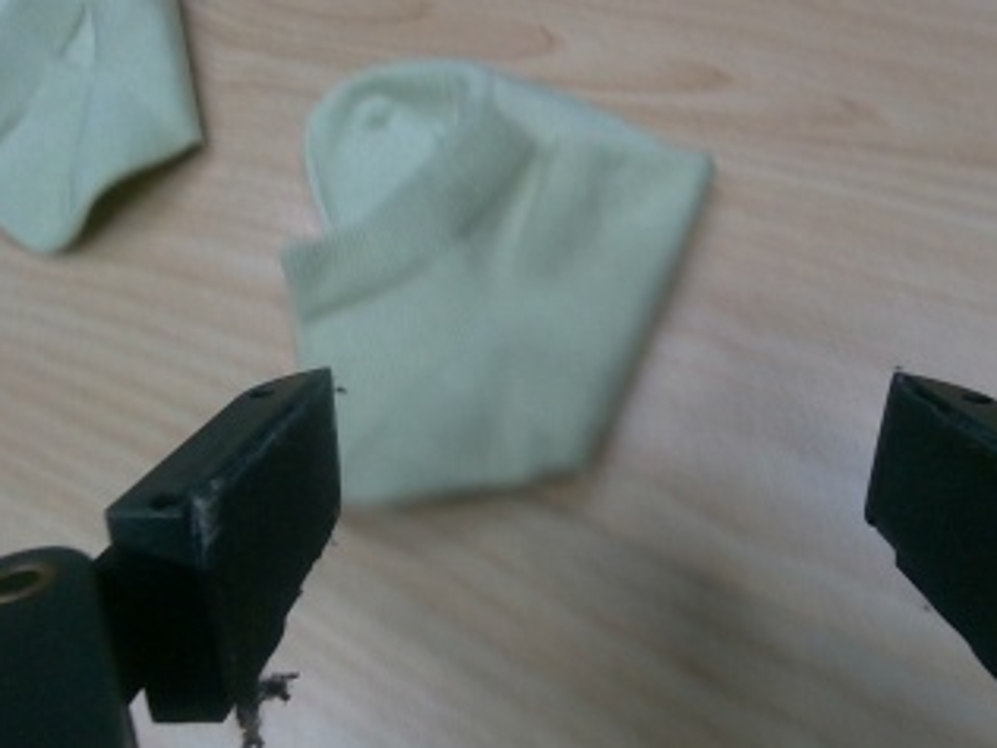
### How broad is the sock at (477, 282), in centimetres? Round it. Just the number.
8

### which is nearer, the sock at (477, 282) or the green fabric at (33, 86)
sock

